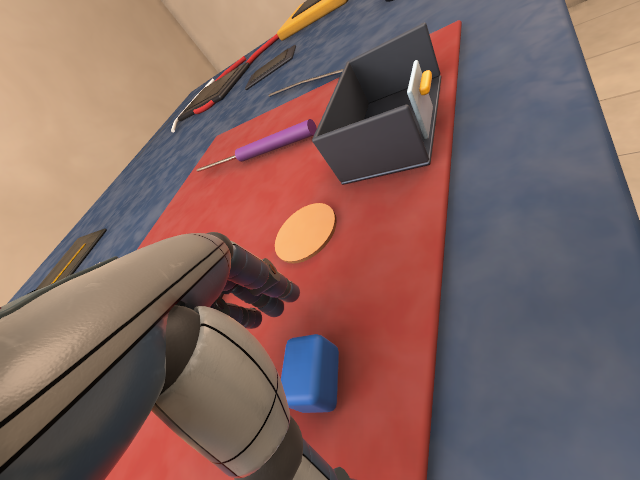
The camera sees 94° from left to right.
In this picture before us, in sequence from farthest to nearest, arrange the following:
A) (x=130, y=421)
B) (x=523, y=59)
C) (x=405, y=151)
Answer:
(x=523, y=59) > (x=405, y=151) > (x=130, y=421)

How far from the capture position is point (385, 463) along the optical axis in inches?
5.89

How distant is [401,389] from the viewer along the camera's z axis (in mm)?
165

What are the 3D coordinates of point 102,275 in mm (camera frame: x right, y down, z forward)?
(-52, 8, 71)

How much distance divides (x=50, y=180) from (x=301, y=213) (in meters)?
1.776

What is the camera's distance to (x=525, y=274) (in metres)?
0.173

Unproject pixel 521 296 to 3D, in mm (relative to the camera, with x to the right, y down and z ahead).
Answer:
(114, 32, 168)

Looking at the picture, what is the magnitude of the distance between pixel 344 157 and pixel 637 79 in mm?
1455

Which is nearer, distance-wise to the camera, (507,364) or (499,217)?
(507,364)

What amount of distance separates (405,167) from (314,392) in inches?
7.76

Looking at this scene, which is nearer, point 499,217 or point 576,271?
point 576,271

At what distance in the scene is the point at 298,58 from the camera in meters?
0.727

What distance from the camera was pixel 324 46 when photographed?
0.668 metres

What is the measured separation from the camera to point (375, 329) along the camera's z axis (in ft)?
0.639

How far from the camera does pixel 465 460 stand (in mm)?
140

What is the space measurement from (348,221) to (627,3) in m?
1.965

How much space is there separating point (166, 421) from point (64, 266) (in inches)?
34.66

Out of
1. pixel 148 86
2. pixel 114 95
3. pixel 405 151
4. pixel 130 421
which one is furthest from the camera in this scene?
pixel 148 86

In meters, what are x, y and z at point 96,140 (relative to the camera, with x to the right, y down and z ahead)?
(-1.237, -0.551, 1.648)

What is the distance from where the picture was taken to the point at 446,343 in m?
0.174

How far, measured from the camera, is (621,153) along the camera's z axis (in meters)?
0.945

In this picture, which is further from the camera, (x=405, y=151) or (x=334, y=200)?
(x=334, y=200)

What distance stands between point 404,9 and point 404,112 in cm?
45.4
